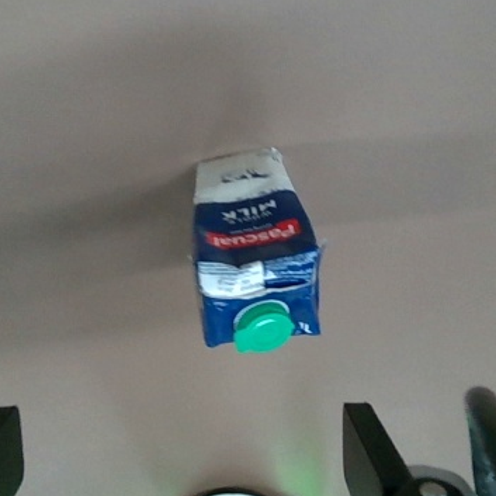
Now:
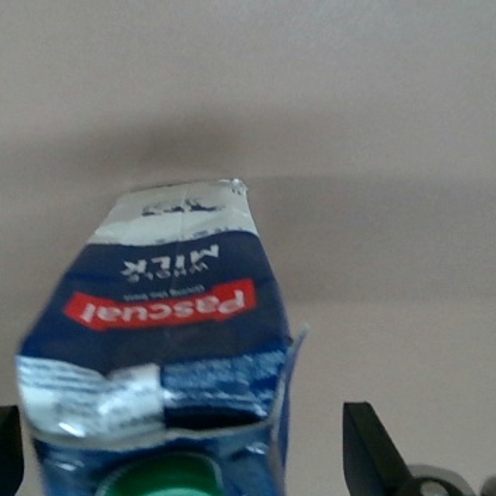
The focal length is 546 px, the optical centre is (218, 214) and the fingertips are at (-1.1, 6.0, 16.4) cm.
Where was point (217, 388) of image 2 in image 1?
[287, 269]
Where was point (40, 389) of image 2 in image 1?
[210, 275]
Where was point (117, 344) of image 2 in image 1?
[237, 254]
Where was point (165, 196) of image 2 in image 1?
[231, 166]
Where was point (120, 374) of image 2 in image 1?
[245, 266]
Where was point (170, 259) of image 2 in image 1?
[248, 209]
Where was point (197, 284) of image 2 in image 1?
[267, 222]
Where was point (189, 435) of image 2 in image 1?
[276, 290]
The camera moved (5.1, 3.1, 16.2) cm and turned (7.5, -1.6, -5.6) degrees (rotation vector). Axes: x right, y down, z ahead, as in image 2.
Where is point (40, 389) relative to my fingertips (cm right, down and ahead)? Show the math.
Match in image 1: (210, 275)
Lens distortion: small
With the camera's turn undone = (210, 275) rotated by (-7.5, 1.6, 5.6) degrees = (216, 348)
Shift in x = 216 − 40 = 176 px
Pixels from centre = 216 − 218 = -2 px
Depth = (focal length × move right − pixels from centre × move ahead) / shift = (546 × 5.1 − (-2) × 16.2) / 176 = (2784.6 − (-32.4)) / 176 = 2817 / 176 = 16.0 cm
Right of the camera = (x − centre x) × depth / focal length = (40 − 218) × 16.0 / 546 = -5.2 cm
Down from the camera = (y − centre y) × depth / focal length = (389 − 214) × 16.0 / 546 = 5.1 cm
Offset = (right, down, depth) − fingertips = (-5.2, 5.1, 16.0) − (-1.1, 6.0, 16.4) = (-4.1, -0.9, -0.4) cm
Would closing now pinch that exact spot? maybe
